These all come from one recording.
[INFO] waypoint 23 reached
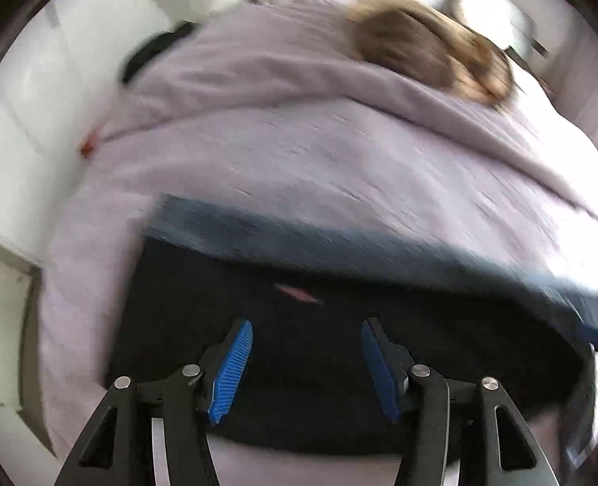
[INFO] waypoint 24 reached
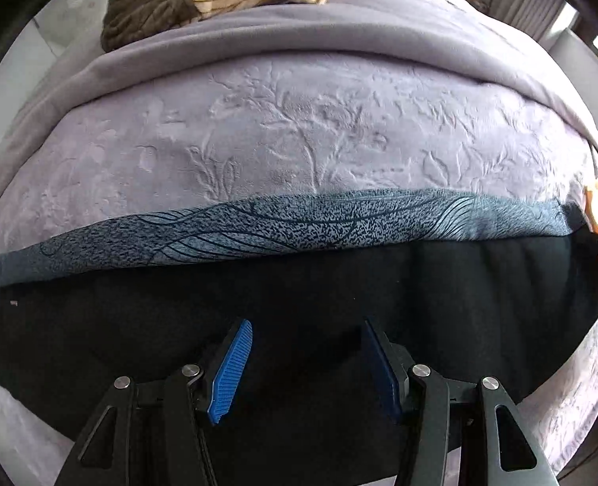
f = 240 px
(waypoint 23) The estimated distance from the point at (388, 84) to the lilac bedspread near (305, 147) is 147 mm.
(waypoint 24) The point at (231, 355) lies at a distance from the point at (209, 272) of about 68 mm.
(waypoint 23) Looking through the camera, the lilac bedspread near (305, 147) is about 243 mm away.
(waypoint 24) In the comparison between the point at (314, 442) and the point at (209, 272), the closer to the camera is the point at (314, 442).
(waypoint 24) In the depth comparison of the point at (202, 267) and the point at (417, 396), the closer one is the point at (417, 396).
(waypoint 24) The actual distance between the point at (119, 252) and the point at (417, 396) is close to 185 mm.
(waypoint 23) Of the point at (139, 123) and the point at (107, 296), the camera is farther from the point at (139, 123).
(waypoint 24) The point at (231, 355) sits 87 mm from the camera.
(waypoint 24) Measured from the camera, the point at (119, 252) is 136 mm away.
